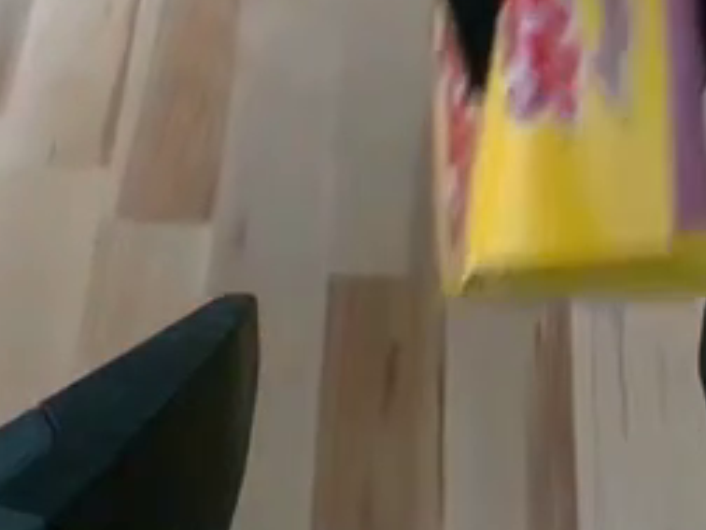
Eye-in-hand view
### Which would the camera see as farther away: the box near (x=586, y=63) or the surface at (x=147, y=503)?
the box near (x=586, y=63)

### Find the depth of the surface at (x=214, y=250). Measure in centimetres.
about 34.5 cm

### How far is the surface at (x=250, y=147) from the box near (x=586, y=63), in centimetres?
about 24.6 cm

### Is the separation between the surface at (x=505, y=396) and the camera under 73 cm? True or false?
true

